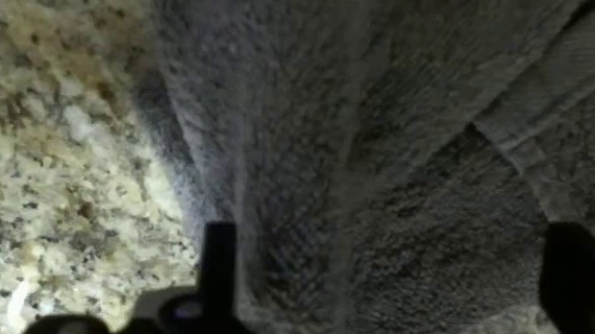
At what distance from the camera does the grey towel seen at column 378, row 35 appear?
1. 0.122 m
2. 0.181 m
2
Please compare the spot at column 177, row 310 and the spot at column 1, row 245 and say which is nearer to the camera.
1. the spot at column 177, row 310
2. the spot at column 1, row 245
1
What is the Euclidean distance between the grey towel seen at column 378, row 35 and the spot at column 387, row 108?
0.021 m
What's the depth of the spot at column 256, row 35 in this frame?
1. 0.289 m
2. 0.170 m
2
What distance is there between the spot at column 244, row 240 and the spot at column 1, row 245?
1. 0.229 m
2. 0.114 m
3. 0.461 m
2
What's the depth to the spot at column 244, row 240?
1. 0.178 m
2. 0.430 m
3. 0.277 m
1
